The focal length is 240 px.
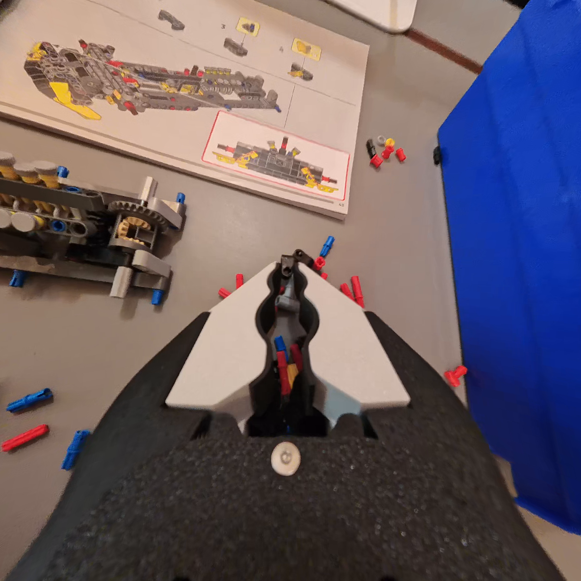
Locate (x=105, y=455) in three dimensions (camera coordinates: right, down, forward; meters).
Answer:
(-0.041, 0.036, 0.054)

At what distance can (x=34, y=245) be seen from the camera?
0.416 ft

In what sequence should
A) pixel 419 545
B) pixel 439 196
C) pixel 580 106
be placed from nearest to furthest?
pixel 419 545 → pixel 580 106 → pixel 439 196

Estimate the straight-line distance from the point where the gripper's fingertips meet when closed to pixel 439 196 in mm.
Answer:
157

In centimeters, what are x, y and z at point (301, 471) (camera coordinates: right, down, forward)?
(0.2, 3.6, 4.8)

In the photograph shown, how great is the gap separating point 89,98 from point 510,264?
0.287m

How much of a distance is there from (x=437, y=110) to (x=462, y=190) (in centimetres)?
11.1

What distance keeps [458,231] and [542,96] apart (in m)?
0.083

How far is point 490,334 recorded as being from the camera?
0.153 m

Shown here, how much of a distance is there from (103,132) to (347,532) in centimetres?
22.6

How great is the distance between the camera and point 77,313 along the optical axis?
132 mm

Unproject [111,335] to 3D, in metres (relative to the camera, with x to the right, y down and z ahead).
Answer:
(-0.098, 0.024, 0.133)

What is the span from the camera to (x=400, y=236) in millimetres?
191

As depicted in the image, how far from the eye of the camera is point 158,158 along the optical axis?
0.531ft

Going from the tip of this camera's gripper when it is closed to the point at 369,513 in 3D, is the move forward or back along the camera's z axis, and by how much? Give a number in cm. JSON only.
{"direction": "back", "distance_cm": 11.0}

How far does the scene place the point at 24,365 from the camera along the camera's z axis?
0.121m

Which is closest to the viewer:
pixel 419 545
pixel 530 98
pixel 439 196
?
pixel 419 545

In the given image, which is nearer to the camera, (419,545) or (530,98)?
(419,545)

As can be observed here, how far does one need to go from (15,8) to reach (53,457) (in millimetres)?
285

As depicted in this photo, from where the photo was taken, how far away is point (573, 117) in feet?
0.397

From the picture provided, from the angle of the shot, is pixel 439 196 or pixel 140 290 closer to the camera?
pixel 140 290

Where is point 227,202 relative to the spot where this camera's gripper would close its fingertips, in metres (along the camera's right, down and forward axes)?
(-0.043, -0.046, 0.016)

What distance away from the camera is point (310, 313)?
0.327ft

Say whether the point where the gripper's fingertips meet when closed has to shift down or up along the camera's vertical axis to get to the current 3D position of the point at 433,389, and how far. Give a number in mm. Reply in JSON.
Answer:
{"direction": "down", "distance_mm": 42}

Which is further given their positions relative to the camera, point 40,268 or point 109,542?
point 40,268

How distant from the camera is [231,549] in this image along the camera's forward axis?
0.039 meters

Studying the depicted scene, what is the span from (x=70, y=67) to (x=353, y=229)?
0.726 ft
